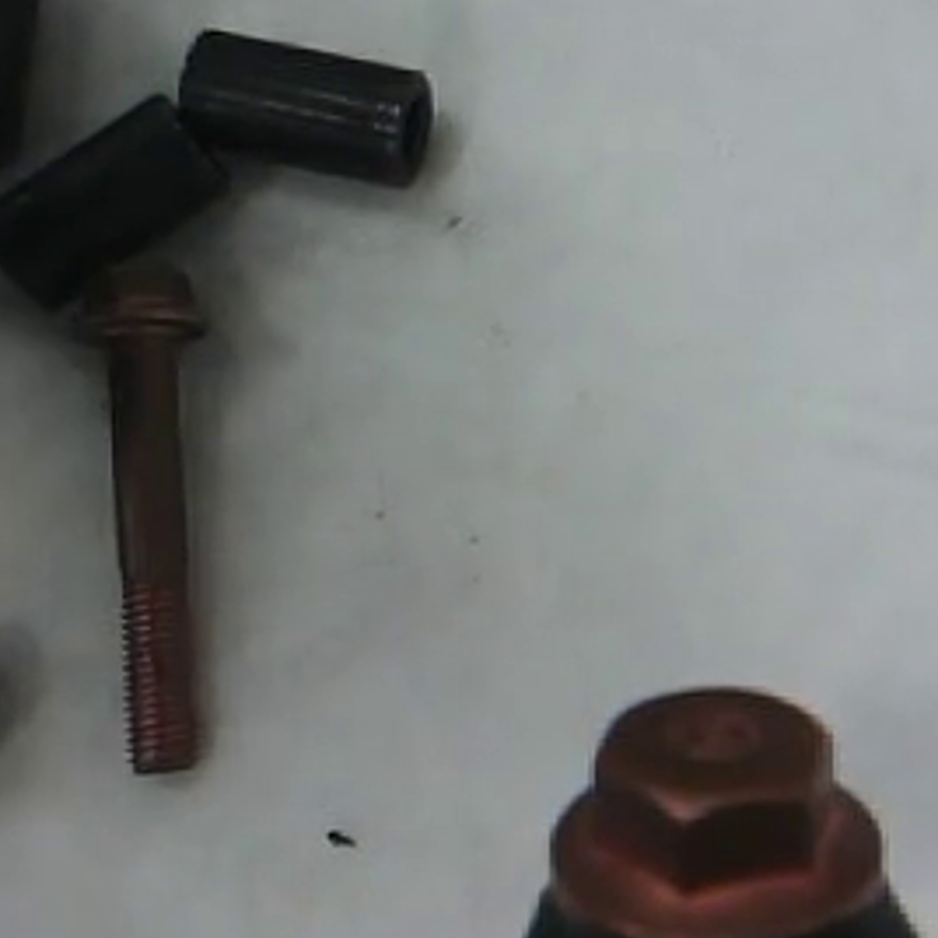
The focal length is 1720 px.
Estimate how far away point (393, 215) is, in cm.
25.7
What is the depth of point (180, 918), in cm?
24.3
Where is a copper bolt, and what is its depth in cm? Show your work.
Pixel: (141, 313)
Edge pixels: (137, 263), (193, 764)
Size in the image = √((193 − 137)² + (764 − 263)²) = 504 px
Physical size ≈ 7.1 cm
Depth = focal length × physical size ÷ size in the image = 1720 × 7.1 ÷ 504 = 24.2 cm
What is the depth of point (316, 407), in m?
0.25
